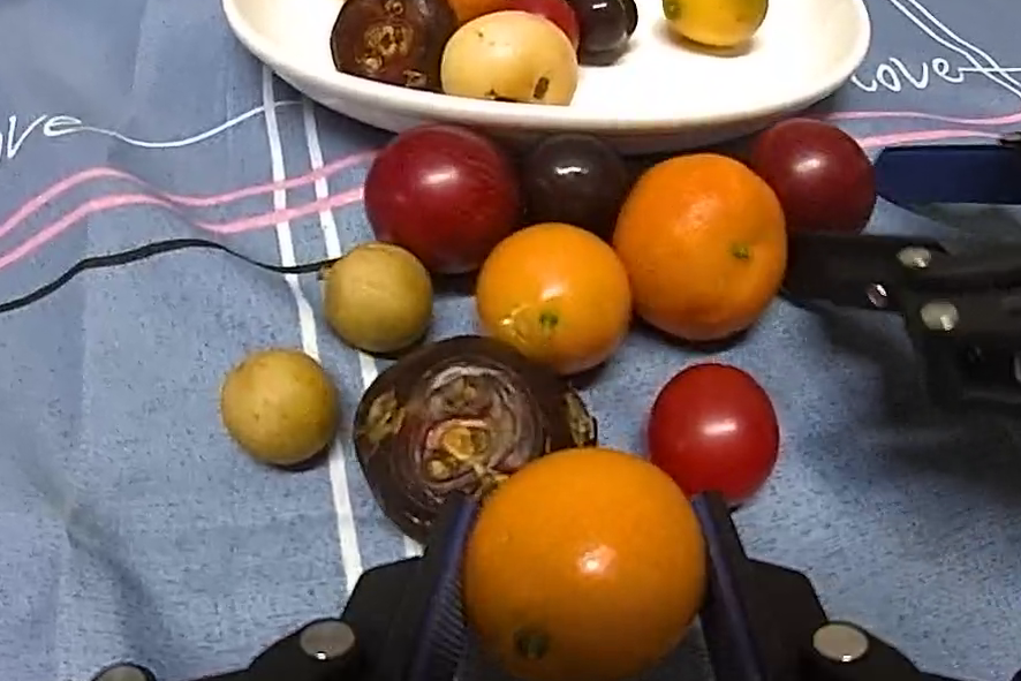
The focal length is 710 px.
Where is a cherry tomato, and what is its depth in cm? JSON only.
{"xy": [711, 432], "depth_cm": 13.8}
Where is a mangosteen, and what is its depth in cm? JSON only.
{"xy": [467, 432], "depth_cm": 13.1}
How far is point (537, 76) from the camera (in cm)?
18.7
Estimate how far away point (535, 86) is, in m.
0.19
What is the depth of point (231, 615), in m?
0.12
